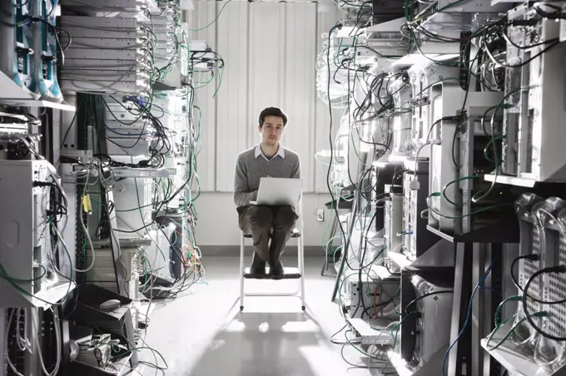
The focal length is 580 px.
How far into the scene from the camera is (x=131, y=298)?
11.7 feet

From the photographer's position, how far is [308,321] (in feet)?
13.3

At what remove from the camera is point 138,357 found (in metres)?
3.27

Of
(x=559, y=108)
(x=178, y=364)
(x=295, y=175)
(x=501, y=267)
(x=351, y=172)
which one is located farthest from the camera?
(x=351, y=172)

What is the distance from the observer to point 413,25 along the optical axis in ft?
7.86

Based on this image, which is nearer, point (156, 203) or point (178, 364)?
point (178, 364)

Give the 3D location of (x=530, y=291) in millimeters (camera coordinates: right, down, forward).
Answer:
(799, 334, 1883)

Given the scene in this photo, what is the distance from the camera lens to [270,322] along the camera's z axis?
159 inches

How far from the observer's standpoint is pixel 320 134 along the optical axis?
6270mm

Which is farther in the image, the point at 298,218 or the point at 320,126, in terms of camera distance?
the point at 320,126

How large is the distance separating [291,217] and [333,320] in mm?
776

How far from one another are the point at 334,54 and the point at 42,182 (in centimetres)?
256

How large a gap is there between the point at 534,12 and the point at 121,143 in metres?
2.45

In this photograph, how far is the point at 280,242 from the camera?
4.20 meters

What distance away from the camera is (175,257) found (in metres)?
4.89

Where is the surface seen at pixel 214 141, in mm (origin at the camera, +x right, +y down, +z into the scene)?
(-735, -495, 6250)

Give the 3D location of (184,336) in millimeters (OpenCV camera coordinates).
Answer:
(-620, 933, 3666)

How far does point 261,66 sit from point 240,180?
2.19 meters

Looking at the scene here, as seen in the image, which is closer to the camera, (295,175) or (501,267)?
(501,267)

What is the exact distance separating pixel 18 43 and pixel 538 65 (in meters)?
1.72

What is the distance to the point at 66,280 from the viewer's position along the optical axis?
7.77 ft

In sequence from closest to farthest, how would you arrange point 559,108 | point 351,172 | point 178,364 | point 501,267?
1. point 559,108
2. point 501,267
3. point 178,364
4. point 351,172

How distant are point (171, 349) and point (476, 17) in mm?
2440
